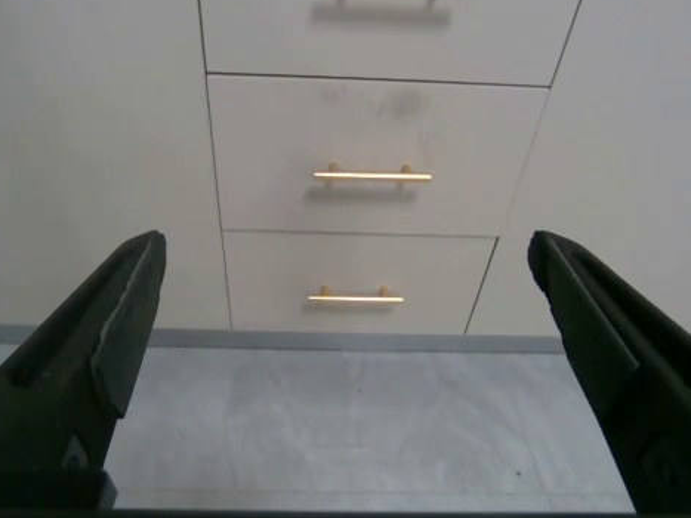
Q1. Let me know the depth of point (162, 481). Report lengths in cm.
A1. 68.2

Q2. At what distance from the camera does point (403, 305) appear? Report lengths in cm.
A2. 83.6

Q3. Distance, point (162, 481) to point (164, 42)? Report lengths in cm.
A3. 58.8

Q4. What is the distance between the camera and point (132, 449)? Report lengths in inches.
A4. 28.0

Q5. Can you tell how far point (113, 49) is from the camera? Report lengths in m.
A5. 0.509

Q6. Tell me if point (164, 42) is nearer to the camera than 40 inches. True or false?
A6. True.

